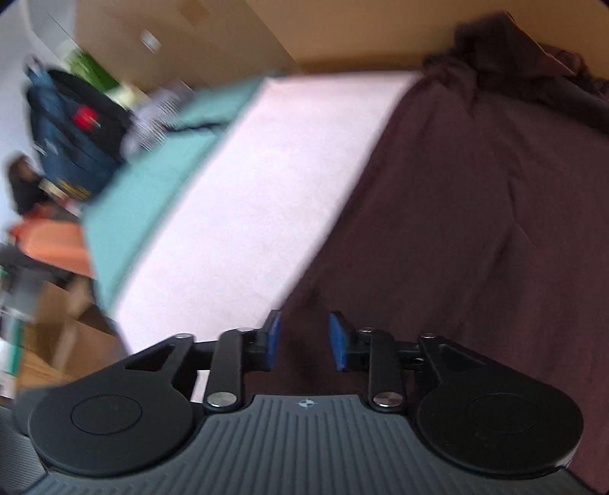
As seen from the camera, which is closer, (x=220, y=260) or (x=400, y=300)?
(x=400, y=300)

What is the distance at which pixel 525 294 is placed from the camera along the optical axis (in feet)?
0.401

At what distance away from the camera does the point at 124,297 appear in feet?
1.004

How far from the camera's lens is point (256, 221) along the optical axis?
0.835 feet

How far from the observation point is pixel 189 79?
53.5cm

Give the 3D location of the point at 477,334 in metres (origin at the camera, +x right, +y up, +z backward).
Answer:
(0.091, -0.046, -0.128)

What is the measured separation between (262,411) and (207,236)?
248 millimetres

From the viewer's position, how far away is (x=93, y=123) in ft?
1.554

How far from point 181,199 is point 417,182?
28.9cm

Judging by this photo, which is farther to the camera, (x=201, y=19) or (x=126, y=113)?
(x=126, y=113)

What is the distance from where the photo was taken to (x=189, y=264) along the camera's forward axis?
0.272 meters

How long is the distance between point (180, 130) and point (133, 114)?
213 millimetres

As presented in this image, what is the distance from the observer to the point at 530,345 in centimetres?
11.0

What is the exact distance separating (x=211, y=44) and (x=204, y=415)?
550 millimetres

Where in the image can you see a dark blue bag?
(72,133)

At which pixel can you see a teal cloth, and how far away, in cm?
[152, 182], 40.4 cm

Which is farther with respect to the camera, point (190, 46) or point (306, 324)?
point (190, 46)

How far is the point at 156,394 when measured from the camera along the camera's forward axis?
0.053 m

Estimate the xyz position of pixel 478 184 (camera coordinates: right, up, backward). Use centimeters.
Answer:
(11.4, 4.3, -16.3)
